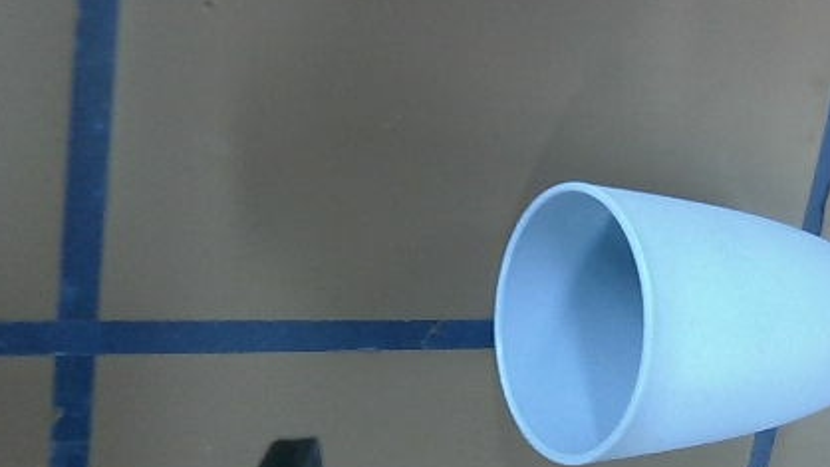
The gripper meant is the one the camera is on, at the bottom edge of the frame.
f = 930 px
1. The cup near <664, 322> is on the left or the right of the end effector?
right
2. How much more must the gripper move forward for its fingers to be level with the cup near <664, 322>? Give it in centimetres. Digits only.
6.9
